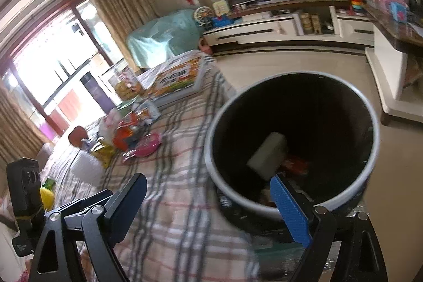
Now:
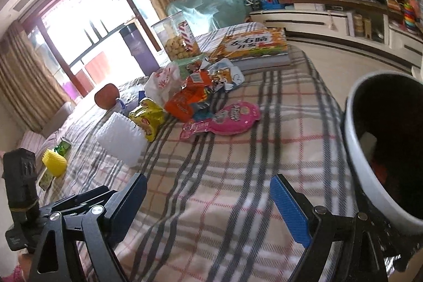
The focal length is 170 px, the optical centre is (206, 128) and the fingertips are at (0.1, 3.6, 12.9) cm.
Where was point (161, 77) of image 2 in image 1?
[107, 121]
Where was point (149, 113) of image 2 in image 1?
[102, 148]
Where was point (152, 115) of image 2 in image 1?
[105, 149]
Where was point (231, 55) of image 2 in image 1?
[157, 93]
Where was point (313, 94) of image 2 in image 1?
[201, 116]
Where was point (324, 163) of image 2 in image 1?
[189, 166]
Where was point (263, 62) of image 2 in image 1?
[176, 96]
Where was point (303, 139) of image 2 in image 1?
[182, 152]
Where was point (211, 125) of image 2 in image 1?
[136, 151]
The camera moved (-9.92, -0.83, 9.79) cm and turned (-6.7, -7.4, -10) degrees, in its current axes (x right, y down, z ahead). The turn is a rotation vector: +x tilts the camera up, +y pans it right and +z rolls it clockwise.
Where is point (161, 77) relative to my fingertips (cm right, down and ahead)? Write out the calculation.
Match in image 1: (107, 121)
Lens distortion: too large to triangulate
Depth ≈ 27.8 cm
Right of the camera ≈ -7.8 cm
Down from the camera ≈ -8.8 cm
Offset = (right, down, depth) − fingertips = (-7.8, -8.8, 27.8) − (0.1, 3.6, 12.9) = (-7.9, -12.4, 14.9) cm
Between the fingers? no
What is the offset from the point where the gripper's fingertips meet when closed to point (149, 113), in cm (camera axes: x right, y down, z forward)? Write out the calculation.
Match in image 1: (102, 148)
Lens distortion: too large to triangulate
Depth ≈ 25.3 cm
Right of the camera ≈ -9.0 cm
Down from the camera ≈ -2.3 cm
Offset = (right, down, depth) − fingertips = (-9.0, -2.3, 25.3) − (0.1, 3.6, 12.9) = (-9.1, -5.9, 12.4) cm
Between the fingers? no
